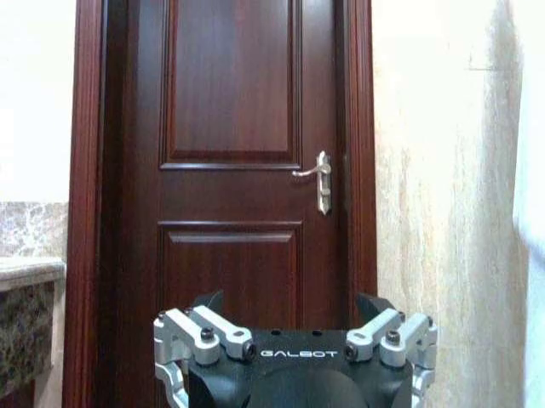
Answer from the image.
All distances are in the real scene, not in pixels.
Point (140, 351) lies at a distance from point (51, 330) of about 8.7 inches.
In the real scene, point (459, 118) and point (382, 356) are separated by 33.6 inches, point to point.
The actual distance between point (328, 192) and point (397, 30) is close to 16.0 inches.
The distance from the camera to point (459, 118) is 31.1 inches.
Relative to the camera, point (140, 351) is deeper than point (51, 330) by 4.3 inches.
